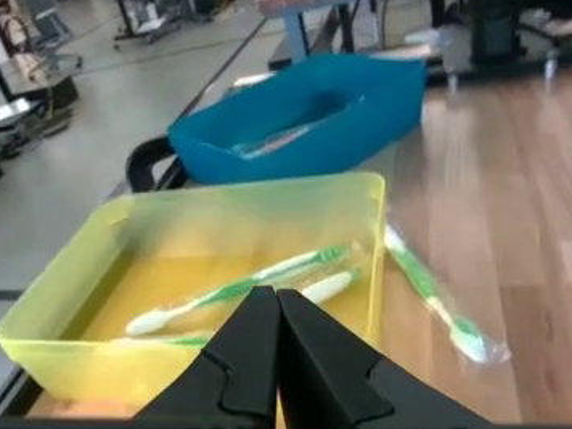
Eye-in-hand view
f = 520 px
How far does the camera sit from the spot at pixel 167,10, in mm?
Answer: 5985
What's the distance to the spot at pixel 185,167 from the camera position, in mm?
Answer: 609
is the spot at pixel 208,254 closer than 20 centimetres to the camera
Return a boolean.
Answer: False
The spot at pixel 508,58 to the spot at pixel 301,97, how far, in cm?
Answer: 25.9
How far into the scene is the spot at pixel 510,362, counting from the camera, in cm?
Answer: 31.8
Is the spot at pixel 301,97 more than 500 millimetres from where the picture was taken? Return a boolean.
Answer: True
